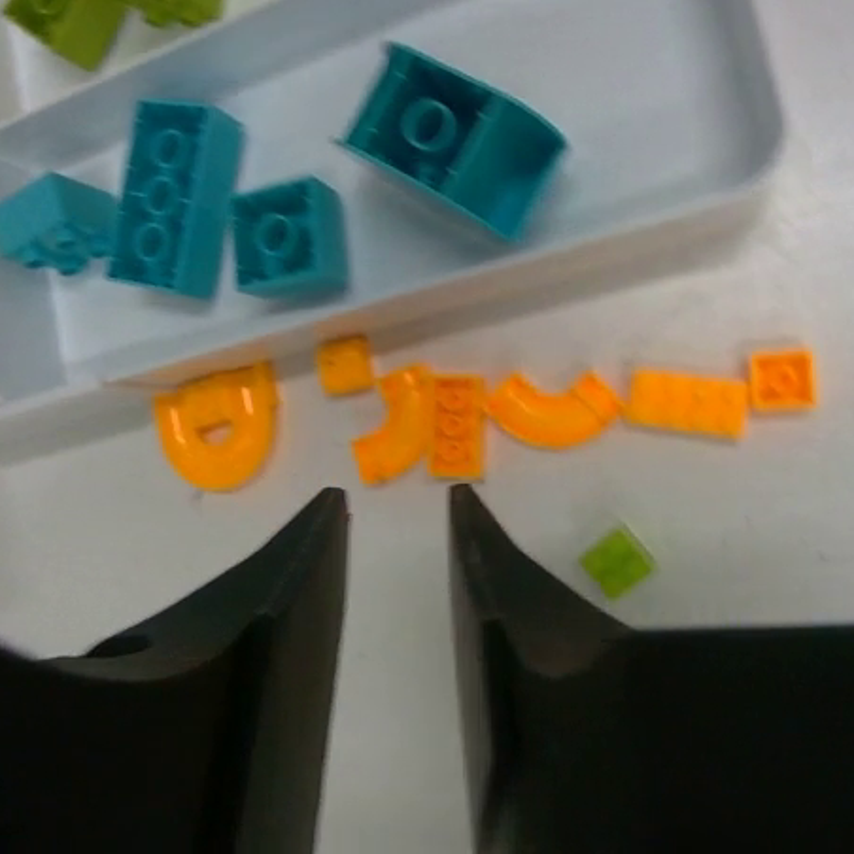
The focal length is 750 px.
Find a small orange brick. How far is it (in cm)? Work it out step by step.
Position in the image: (783, 373)
Edges: (780, 349), (785, 411)
Span in pixels = √((785 - 780)² + (411 - 349)²) = 62 px
Real span ≈ 1.7 cm
Distance = focal length · real span / span in pixels = 750 · 1.7 / 62 = 20.6 cm
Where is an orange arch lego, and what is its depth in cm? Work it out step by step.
Position in the image: (388, 452)
Edges: (373, 485), (425, 367)
Span in pixels = √((425 - 373)² + (485 - 367)²) = 129 px
Real span ≈ 4.2 cm
Distance = focal length · real span / span in pixels = 750 · 4.2 / 129 = 24.4 cm
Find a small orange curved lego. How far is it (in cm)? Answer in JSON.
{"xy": [237, 401], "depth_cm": 26.4}
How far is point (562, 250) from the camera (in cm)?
19.4
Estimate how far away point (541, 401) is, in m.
0.23
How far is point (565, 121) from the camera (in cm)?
22.9
